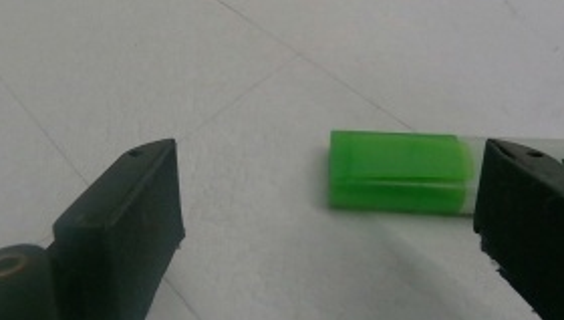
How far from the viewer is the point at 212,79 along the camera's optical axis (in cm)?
17.3

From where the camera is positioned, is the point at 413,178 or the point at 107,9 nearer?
the point at 413,178

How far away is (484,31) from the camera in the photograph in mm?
184

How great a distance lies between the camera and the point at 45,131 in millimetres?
160

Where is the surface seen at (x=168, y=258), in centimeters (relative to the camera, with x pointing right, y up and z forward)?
(-2.3, -2.0, 9.1)

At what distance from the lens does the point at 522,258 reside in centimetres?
8.4

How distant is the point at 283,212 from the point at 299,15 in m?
0.097

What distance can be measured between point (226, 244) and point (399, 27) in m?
0.119

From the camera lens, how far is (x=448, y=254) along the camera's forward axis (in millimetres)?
133

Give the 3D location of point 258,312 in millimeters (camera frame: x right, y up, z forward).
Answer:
(-6, -43, 125)

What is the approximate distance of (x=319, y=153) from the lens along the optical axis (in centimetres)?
15.3

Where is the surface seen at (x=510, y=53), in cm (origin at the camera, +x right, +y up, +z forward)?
(9.5, 4.4, 17.7)

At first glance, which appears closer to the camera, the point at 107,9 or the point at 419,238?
the point at 419,238

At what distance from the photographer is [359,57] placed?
0.584ft

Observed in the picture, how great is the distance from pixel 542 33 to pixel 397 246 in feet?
0.399

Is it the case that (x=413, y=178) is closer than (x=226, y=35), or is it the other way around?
(x=413, y=178)

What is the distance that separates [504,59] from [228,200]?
12.5cm

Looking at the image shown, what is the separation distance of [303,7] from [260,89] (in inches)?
2.07

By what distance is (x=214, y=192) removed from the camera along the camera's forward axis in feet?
0.479

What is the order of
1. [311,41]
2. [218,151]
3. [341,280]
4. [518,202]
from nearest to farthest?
[518,202]
[341,280]
[218,151]
[311,41]

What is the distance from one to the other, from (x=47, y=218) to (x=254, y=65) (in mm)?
93

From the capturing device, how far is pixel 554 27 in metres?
0.185

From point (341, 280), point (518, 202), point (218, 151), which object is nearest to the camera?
point (518, 202)
